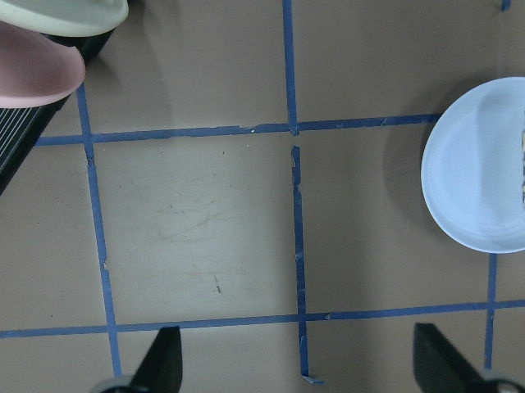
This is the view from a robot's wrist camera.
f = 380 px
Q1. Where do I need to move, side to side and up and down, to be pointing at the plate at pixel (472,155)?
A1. 231 mm right; 74 mm up.

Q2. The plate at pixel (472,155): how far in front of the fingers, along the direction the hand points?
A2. About 301 mm.

